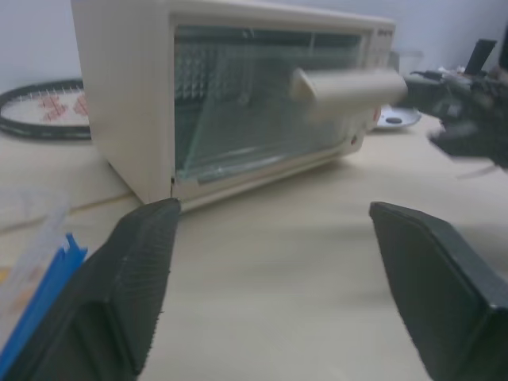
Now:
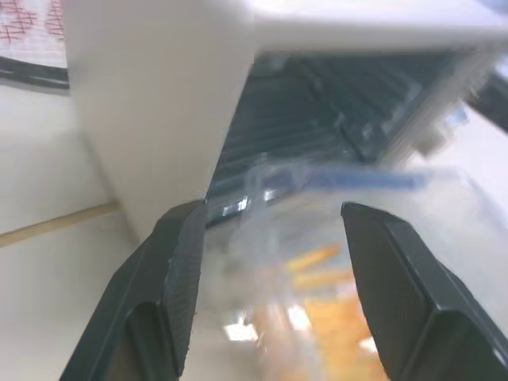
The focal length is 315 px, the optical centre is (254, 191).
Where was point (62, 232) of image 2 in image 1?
[88, 216]
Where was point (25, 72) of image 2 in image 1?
[61, 131]
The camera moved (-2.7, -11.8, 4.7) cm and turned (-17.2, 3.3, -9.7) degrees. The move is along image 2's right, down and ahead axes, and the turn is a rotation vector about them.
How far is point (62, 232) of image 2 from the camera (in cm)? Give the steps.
In image 1: (88, 216)
Lens distortion: small
With the camera's turn undone = (88, 216) rotated by (17.2, -3.3, 9.7) degrees = (64, 87)
Disparity in y = 87 - 232 = -145 px
Pixels from centre = 87 - 191 = -104 px
Depth = (focal length * move down - pixels from centre * move ahead) / disparity = (315 * (-11.8) - (-104) * 4.7) / (-145) = (-3717 - (-488.8)) / (-145) = -3228.2 / (-145) = 22.3 cm
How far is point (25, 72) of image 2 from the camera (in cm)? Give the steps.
In image 1: (61, 131)
Lens distortion: small
With the camera's turn undone = (61, 131) rotated by (17.2, -3.3, 9.7) degrees = (31, -22)
Disparity in y = -22 - 72 = -94 px
Pixels from centre = -22 - 191 = -213 px
Depth = (focal length * move down - pixels from centre * move ahead) / disparity = (315 * (-11.8) - (-213) * 4.7) / (-94) = (-3717 - (-1001.1)) / (-94) = -2715.9 / (-94) = 28.9 cm
